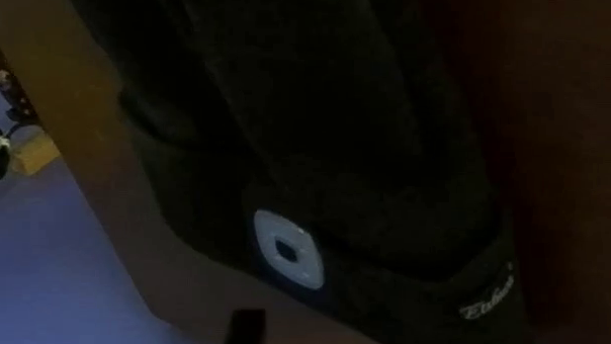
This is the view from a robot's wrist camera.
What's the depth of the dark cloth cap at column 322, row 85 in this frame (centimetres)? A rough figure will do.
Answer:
Around 20 centimetres
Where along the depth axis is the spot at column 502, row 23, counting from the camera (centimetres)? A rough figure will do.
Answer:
Around 20 centimetres
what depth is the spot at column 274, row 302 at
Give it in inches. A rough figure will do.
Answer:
Around 16 inches
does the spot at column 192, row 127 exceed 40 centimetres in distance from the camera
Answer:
Nope
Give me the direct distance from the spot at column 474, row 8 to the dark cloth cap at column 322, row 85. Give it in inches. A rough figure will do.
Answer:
Around 2 inches
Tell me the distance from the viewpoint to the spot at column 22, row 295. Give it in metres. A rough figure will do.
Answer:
Around 0.65 metres
